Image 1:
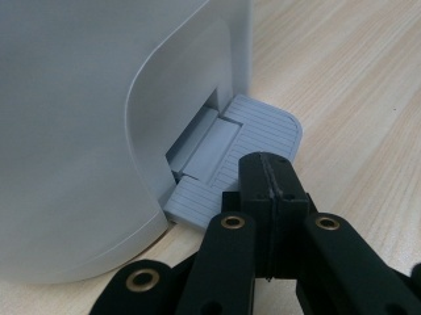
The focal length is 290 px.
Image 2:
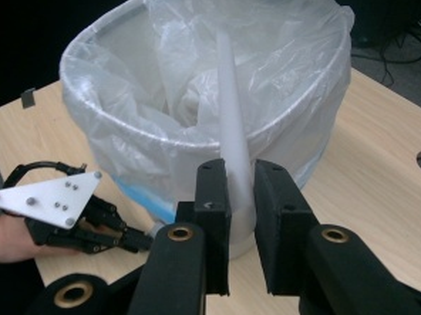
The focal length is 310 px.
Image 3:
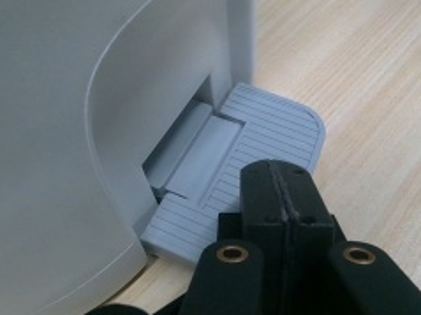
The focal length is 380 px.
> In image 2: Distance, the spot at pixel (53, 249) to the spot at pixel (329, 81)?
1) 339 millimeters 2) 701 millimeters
1)
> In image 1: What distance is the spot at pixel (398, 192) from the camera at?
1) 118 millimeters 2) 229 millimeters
1)
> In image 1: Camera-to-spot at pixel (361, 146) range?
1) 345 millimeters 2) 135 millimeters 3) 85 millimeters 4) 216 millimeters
2)
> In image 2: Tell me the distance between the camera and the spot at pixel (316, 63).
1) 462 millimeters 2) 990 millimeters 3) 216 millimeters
3)
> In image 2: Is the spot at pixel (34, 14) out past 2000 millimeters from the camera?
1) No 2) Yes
1)
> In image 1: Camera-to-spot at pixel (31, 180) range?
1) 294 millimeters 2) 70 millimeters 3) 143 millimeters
2)
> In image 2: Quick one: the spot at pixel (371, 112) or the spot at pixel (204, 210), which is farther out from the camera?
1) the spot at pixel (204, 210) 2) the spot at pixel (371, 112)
2)
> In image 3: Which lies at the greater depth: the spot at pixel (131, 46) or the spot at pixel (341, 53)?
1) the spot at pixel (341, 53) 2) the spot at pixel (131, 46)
1)
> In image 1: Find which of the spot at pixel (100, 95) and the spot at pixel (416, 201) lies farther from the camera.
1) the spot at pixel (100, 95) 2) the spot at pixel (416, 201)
2)
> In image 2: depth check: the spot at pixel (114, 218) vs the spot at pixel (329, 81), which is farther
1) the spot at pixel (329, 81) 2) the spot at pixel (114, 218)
2)
